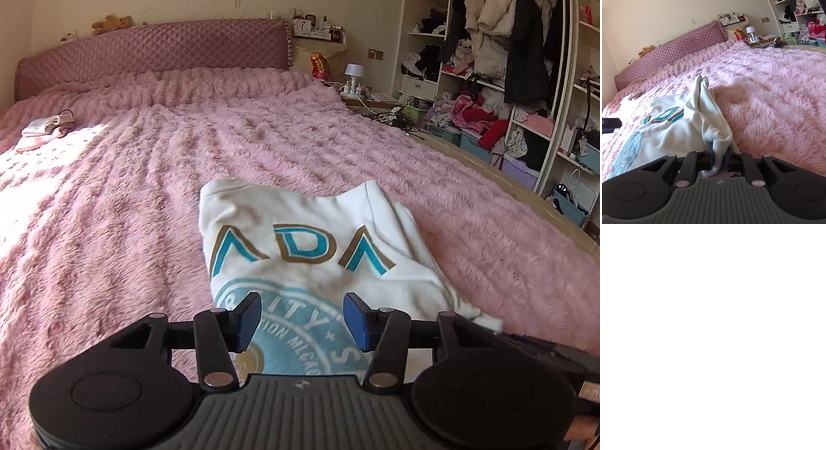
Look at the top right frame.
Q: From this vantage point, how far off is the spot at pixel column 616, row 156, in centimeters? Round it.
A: It's roughly 30 cm from the lens.
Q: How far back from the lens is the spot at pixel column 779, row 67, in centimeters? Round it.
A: The camera is 32 cm from the spot at pixel column 779, row 67.
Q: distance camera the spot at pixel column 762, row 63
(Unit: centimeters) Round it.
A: Around 41 cm.
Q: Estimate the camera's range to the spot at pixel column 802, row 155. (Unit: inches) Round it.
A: About 4 in from the camera.
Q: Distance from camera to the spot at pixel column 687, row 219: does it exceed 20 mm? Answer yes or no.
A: Yes
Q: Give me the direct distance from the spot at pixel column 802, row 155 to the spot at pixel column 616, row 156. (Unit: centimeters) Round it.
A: My estimate is 46 cm.
